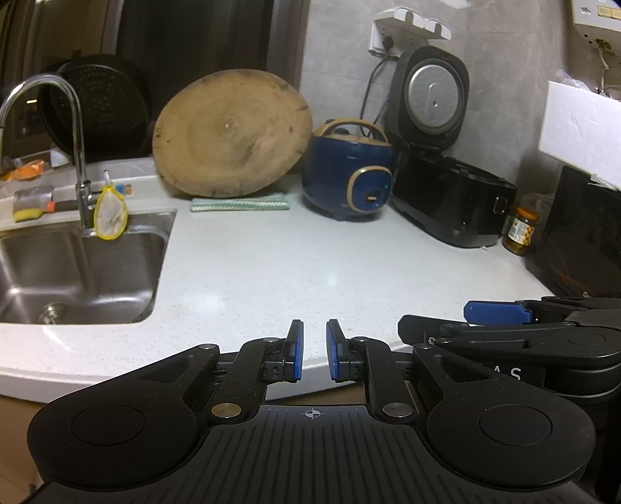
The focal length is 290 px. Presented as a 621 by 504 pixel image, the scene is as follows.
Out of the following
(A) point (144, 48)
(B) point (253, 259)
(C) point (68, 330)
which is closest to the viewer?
(C) point (68, 330)

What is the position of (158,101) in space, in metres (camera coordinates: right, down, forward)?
(-0.407, -0.413, 0.617)

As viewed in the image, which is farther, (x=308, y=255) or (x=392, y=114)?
(x=392, y=114)

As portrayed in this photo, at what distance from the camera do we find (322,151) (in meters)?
0.600

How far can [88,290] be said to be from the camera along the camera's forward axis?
60.3 cm

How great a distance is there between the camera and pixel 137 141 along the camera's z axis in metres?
0.604

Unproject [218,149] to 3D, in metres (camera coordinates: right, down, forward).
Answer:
(-0.225, -0.259, 0.648)

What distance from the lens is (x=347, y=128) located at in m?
0.689

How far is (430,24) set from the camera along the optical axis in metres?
0.556

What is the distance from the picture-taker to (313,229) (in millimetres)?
615

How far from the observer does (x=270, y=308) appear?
0.382 m

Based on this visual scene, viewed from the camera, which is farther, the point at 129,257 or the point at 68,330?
the point at 129,257

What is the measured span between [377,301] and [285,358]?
1.106 ft

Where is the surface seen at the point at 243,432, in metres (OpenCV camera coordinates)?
(-0.014, 0.038, 0.053)

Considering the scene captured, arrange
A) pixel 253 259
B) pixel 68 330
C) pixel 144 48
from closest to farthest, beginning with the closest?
pixel 68 330, pixel 253 259, pixel 144 48

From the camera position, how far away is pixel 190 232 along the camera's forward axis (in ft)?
1.794

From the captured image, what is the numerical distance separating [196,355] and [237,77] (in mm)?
723

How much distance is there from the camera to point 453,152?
87.8 cm

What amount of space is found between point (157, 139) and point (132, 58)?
0.982 feet

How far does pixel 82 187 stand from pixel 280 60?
0.626 m

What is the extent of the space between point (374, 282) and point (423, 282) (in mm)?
94

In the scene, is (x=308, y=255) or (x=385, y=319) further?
(x=308, y=255)

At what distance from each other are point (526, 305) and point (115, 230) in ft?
2.377
